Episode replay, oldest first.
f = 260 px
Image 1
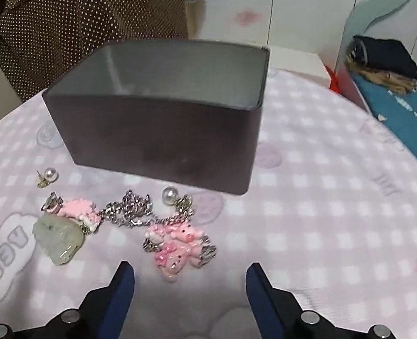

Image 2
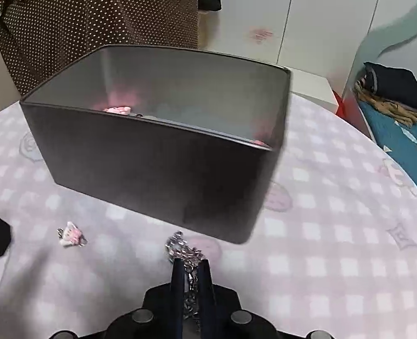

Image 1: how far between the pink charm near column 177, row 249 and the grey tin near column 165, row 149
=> ~6.0 cm.
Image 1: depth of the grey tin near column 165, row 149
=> ~15.4 cm.
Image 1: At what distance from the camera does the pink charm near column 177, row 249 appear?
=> ~14.3 cm.
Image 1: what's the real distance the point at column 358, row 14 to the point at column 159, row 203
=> ~133.1 cm.
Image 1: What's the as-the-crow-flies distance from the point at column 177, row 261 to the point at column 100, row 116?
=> ~9.8 cm.
